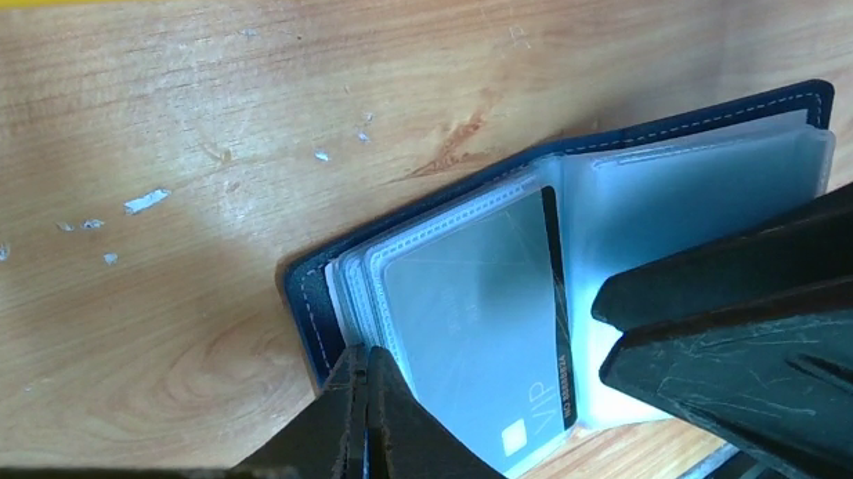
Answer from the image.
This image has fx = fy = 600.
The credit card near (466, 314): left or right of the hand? Horizontally, the credit card near (466, 314) is offset from the gripper to the right.
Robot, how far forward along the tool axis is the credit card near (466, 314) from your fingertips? Along the tool axis, the credit card near (466, 314) sits beyond the tool tip by 0.5 in.
